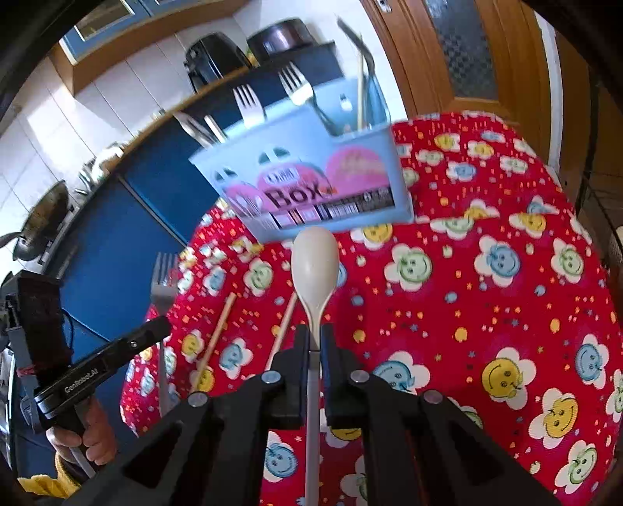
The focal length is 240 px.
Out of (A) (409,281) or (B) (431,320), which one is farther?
(A) (409,281)

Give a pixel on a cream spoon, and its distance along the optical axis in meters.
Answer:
[314, 265], 0.130 meters

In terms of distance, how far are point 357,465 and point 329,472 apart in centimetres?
2.0

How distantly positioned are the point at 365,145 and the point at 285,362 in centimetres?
15.6

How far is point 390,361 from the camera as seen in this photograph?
14.6 centimetres

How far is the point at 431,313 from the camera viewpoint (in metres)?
0.151

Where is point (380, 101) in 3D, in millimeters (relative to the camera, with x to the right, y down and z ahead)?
(56, -140, 156)

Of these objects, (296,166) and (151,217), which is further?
(151,217)

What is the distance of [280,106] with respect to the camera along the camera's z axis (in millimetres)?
194

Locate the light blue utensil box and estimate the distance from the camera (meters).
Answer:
(312,187), 0.198 meters

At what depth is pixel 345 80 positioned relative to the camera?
0.528 feet

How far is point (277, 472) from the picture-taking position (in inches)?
4.89

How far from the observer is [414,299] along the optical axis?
16.3cm

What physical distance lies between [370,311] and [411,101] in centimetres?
135.3

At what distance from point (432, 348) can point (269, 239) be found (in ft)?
0.684

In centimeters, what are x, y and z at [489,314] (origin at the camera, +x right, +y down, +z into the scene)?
(12.0, 3.0, 12.7)

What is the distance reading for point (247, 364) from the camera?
194mm

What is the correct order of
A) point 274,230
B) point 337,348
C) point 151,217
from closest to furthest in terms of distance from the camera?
point 337,348, point 274,230, point 151,217

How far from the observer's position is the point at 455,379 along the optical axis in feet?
0.382
